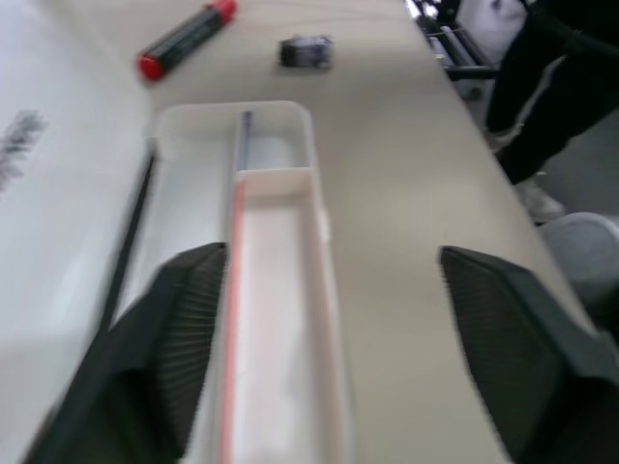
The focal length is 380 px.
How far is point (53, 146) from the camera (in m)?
0.130
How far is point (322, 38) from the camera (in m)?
0.265
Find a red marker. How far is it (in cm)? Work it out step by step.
Position in the image: (186, 40)
Edges: (180, 25), (196, 48)
Size in pixels = √((196 - 180)² + (48 - 25)²) = 28 px
Physical size ≈ 2.0 cm
Distance = focal length × physical size / size in pixels = 380 × 2.0 / 28 = 27.1 cm
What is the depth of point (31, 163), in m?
0.121
